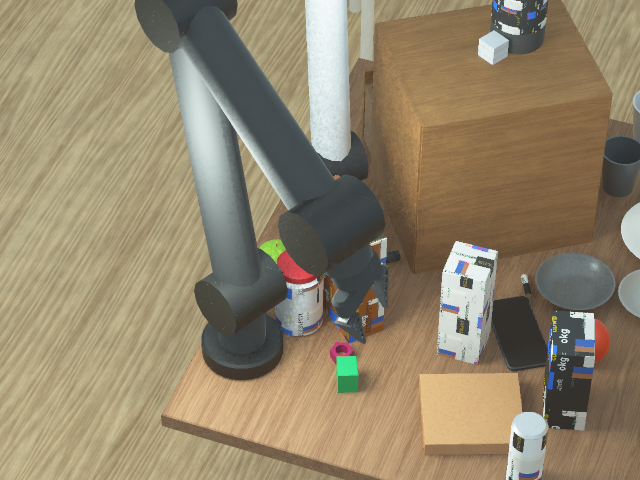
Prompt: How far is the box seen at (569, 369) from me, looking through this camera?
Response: 3.13 m

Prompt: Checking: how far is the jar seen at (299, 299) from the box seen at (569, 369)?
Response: 0.45 m

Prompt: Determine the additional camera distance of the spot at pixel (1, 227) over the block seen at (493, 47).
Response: 1.27 m

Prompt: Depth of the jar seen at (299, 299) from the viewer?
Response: 3.30 m

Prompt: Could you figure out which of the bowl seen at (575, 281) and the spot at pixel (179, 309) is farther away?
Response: the spot at pixel (179, 309)

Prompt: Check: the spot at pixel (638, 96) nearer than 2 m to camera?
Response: no

